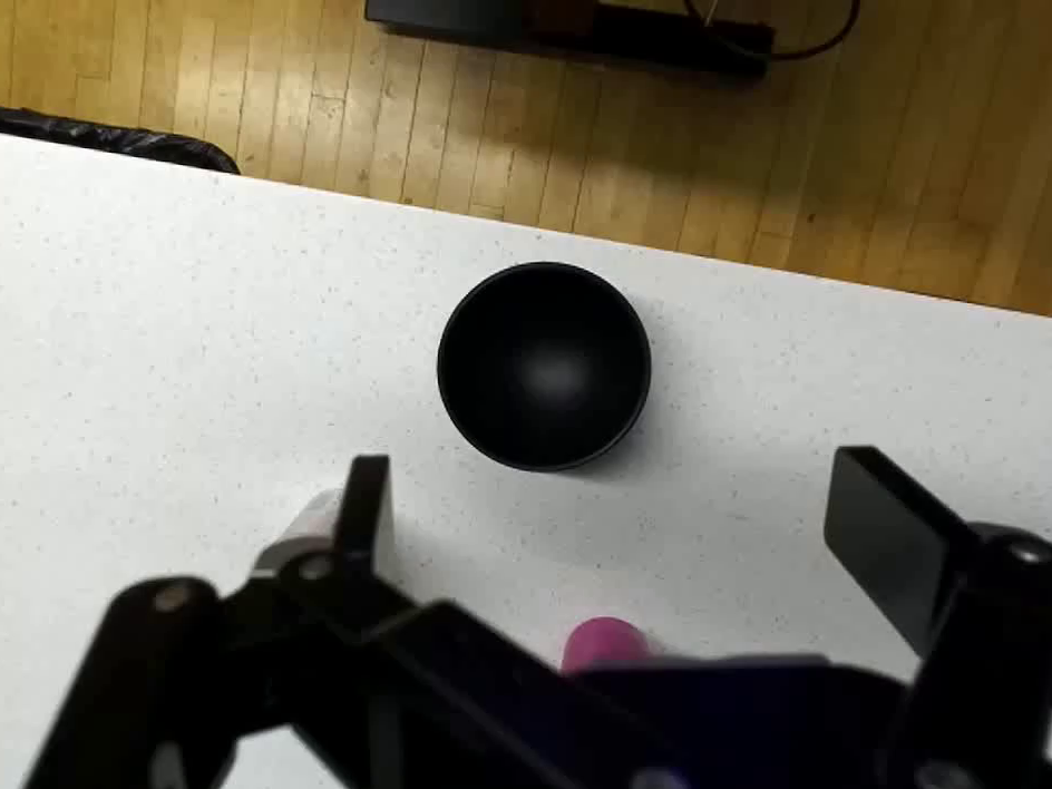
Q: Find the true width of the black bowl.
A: 4.9 inches
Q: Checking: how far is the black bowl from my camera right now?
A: 20.7 inches
